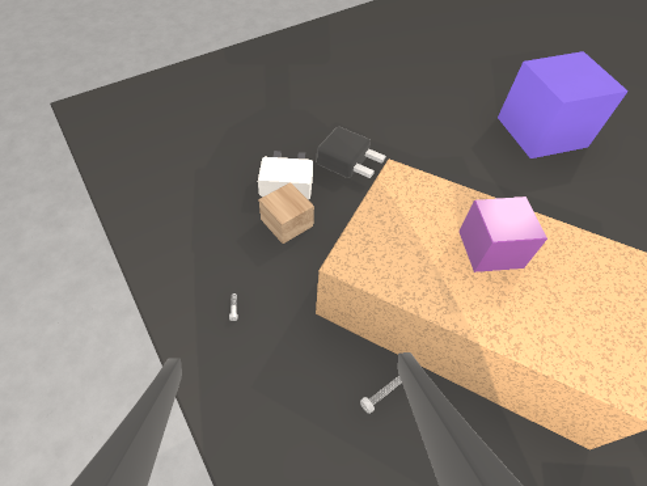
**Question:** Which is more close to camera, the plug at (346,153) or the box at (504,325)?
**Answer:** box

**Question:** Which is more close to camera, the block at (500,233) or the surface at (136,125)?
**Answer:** block at (500,233)

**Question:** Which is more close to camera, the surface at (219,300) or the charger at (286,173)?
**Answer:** surface at (219,300)

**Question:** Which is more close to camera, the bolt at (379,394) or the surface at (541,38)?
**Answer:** bolt at (379,394)

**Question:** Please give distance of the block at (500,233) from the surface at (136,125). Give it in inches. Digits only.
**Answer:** 13.9

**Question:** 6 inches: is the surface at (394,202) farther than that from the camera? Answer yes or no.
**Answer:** yes

